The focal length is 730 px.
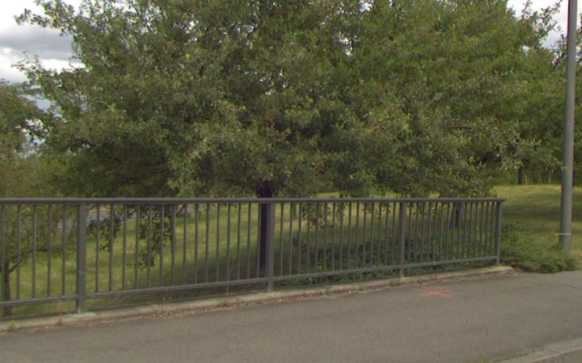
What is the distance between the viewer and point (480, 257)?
10.4 m

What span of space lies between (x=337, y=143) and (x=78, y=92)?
3.98m

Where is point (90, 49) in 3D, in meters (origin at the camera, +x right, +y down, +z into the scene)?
(-3.62, -2.30, 13.16)

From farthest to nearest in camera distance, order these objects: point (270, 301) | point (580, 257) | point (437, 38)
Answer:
point (437, 38) > point (580, 257) > point (270, 301)

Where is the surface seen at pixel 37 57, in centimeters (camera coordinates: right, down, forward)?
(-385, -182, 1107)

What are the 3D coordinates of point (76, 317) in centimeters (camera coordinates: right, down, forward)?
(-527, 323, 1783)

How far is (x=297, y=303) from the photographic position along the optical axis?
25.0 ft

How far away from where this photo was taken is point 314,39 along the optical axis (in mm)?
12745

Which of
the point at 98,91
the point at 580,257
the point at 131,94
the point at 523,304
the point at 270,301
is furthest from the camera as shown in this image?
the point at 98,91

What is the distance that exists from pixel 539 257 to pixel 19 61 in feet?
31.5

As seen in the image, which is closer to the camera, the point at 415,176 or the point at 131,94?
the point at 131,94

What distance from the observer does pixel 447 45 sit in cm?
1252

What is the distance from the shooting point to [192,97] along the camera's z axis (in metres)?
9.87

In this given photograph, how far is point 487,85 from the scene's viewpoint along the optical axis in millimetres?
12394

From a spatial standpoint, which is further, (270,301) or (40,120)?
(40,120)

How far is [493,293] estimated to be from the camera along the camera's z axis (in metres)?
8.84

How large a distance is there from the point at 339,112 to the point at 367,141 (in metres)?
0.99

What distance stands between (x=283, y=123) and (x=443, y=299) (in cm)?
453

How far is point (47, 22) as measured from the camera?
12.9m

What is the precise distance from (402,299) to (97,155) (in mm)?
5726

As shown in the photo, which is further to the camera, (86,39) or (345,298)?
(86,39)

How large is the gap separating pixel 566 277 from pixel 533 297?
1919 millimetres

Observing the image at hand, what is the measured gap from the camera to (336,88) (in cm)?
1148
